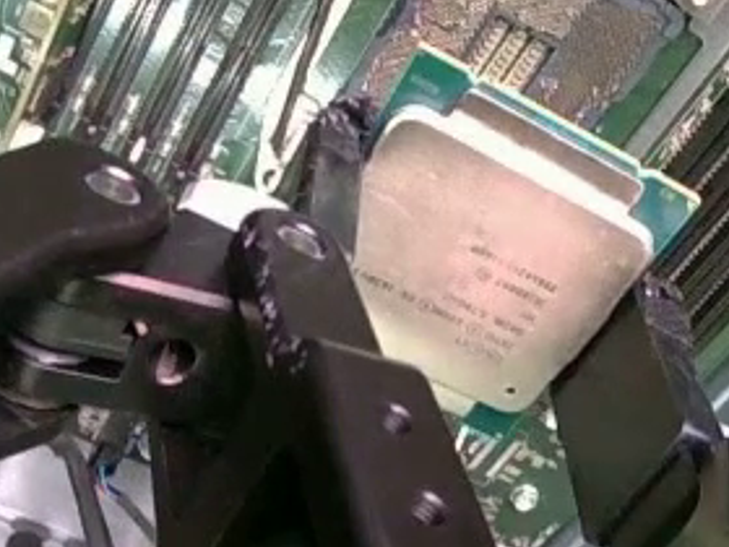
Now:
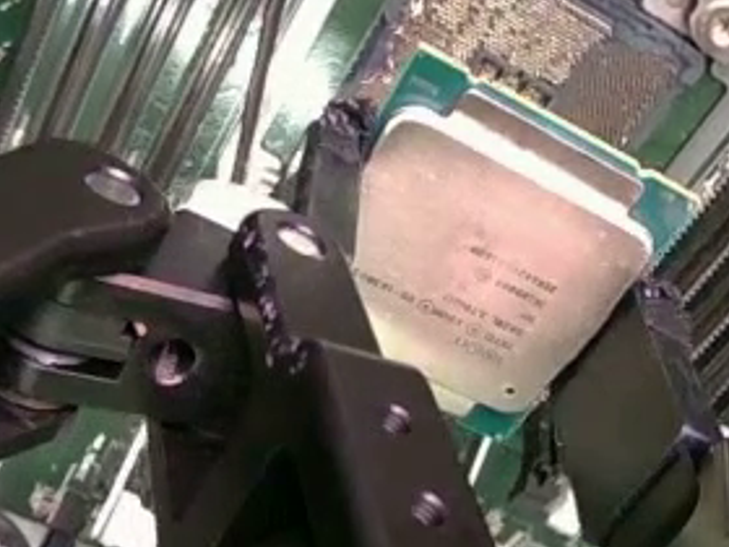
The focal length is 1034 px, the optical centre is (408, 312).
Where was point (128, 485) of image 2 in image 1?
hidden
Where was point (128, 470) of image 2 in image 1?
hidden
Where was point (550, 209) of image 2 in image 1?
moved
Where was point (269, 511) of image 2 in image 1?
on the gripper
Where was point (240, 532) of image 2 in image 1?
on the gripper
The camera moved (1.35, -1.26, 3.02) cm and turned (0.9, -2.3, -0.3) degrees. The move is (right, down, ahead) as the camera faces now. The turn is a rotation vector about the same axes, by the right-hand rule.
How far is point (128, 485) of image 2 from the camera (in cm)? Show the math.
Match in image 1: hidden, so can't triangulate
Depth by eye ≈ 23.7 cm
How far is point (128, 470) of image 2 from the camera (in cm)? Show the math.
Match in image 1: hidden, so can't triangulate
Depth by eye ≈ 23.5 cm
